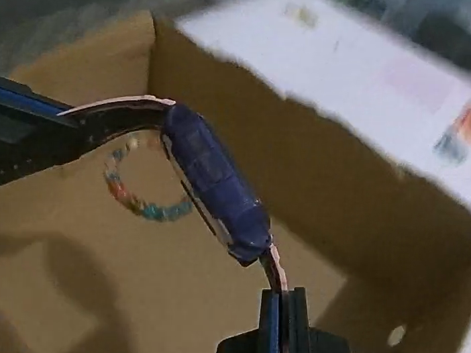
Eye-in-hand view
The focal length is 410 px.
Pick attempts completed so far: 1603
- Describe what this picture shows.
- A gripper's curved fingers hold a dark blue object over an open cardboard box with a beaded bracelet inside.
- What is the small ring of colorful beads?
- It looks like a beaded bracelet.
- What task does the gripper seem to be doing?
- Moving an item into or out of a box.
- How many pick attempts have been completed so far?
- 1603 pick attempts
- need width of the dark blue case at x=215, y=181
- approximately 15 mm
